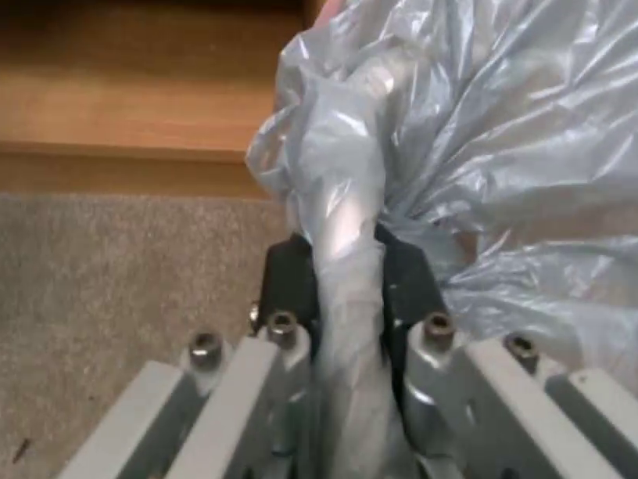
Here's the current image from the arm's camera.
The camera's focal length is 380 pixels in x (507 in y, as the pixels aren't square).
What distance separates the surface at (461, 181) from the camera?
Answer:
0.162 metres
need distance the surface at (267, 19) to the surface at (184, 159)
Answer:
0.194 metres
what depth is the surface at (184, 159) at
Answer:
0.375 metres
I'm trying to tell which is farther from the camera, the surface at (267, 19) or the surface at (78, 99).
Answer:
the surface at (267, 19)
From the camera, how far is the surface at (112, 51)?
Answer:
0.422 metres
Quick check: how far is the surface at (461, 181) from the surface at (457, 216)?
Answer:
0.011 metres
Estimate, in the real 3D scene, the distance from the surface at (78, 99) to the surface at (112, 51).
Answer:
0.066 metres
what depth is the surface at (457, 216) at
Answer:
0.163 metres
